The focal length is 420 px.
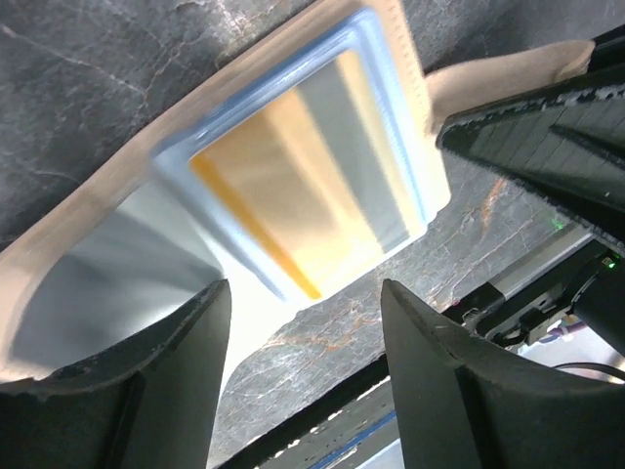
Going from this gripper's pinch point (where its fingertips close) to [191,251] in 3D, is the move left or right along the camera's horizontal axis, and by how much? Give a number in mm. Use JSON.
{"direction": "left", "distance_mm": 37}

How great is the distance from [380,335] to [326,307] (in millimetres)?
58

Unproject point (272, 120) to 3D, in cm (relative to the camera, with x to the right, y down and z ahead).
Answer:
(-1.1, -3.2, 11.8)

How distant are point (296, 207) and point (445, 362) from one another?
0.241 feet

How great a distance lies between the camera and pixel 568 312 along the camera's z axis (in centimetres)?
31.4

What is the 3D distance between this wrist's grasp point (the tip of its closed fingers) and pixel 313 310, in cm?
5.2

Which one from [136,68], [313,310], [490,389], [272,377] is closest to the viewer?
[490,389]

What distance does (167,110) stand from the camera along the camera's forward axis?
0.368 ft

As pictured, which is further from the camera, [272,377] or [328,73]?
[272,377]

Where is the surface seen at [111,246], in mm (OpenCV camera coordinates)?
(-60, 4, 127)

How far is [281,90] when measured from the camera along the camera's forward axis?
0.115m

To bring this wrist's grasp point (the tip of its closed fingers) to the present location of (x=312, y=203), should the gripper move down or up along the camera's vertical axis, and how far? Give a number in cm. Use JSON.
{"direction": "up", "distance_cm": 2.9}

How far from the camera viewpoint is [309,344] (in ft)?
0.706

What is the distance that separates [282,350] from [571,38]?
181mm

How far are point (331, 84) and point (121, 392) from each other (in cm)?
9.3

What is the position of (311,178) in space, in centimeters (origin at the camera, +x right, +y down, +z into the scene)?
(0.0, -1.8, 13.4)

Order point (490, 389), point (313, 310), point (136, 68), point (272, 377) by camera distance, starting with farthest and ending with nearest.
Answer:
point (272, 377)
point (313, 310)
point (136, 68)
point (490, 389)

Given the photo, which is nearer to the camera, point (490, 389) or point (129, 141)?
point (490, 389)

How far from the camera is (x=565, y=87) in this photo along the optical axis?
0.116 m

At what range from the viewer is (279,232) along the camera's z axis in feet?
0.464

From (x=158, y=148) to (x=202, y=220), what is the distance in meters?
0.026

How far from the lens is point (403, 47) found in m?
0.128

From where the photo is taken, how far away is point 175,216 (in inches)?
5.04

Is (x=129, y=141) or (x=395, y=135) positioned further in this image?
(x=395, y=135)

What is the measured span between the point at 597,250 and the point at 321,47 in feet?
0.871

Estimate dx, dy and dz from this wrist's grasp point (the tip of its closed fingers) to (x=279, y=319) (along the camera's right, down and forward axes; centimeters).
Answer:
(-1.1, 1.7, 2.9)

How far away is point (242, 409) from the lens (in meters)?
0.226
